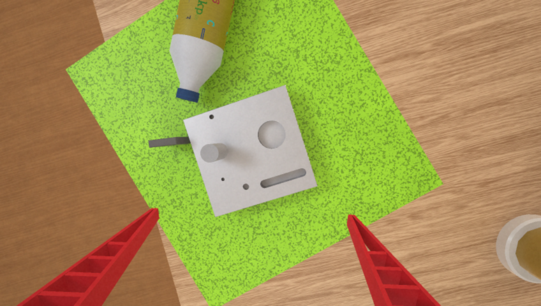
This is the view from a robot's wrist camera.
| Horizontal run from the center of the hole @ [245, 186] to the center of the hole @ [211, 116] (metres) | 0.106 meters |
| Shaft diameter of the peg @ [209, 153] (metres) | 0.022 meters |
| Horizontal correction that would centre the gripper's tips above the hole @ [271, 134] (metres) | 0.044 meters |
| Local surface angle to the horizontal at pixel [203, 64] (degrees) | 53 deg |
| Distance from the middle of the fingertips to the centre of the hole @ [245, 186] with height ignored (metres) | 0.052 meters |
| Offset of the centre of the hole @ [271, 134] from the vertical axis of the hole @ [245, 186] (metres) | 0.079 meters |
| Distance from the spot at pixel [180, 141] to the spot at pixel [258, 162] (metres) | 0.107 meters |
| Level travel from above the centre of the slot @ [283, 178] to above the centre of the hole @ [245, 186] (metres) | 0.052 meters |
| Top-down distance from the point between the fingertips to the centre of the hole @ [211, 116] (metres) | 0.113 meters |
